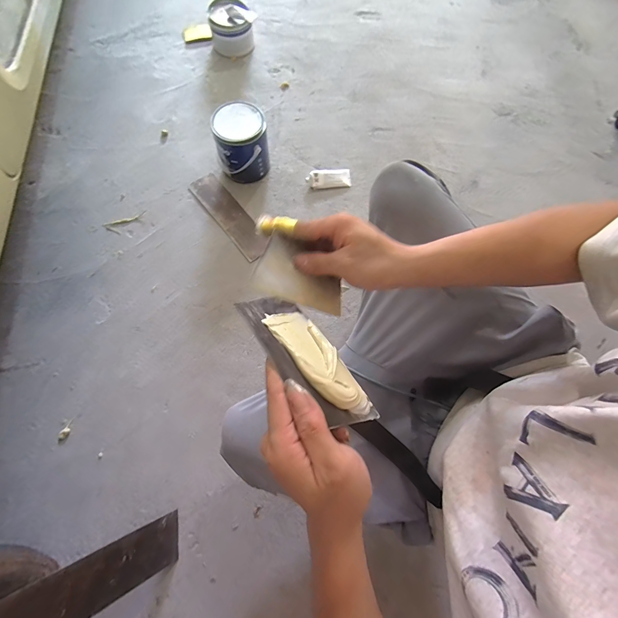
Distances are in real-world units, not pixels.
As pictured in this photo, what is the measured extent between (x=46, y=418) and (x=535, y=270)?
1.002 m

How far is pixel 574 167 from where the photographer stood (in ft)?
3.370

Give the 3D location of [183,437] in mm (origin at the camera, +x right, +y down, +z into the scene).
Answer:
(-296, 301, 731)

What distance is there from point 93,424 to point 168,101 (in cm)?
101.7

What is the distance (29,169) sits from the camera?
932mm

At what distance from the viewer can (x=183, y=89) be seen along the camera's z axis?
1051 mm

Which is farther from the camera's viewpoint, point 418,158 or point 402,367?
point 418,158

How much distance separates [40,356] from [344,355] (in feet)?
2.593

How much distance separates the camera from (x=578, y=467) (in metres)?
0.219

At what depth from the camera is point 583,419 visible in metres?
0.214

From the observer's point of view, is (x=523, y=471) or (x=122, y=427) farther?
(x=122, y=427)

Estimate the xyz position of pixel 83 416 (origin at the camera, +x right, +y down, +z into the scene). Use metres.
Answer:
(-0.539, 0.257, 0.746)

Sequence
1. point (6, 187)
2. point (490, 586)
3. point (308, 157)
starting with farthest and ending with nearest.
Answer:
1. point (308, 157)
2. point (6, 187)
3. point (490, 586)

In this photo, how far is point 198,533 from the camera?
0.665m

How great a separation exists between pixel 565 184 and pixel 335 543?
1243mm

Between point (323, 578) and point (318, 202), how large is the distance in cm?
89.2

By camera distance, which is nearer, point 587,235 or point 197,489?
point 587,235

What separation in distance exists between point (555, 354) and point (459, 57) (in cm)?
121.7

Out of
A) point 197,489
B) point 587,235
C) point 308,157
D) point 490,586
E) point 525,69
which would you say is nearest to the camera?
point 490,586

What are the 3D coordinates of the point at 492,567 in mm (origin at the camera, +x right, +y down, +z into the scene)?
(143, 200, 242)

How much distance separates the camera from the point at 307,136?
39.94 inches

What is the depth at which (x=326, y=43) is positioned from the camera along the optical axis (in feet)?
3.685

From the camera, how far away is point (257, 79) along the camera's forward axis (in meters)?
1.066
